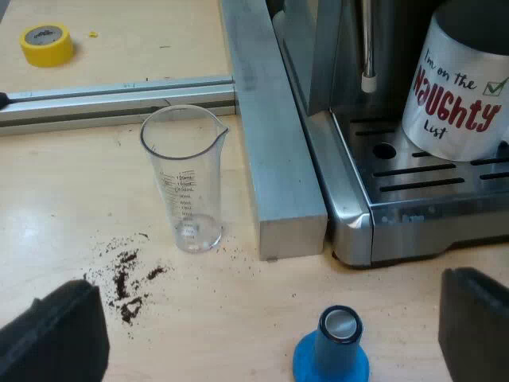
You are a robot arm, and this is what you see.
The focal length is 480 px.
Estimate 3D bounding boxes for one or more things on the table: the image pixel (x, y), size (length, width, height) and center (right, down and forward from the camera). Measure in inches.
1. clear plastic measuring cup: [184, 143], [2.1, 2.0, 4.4], [-1.8, -0.1, 14.3] in

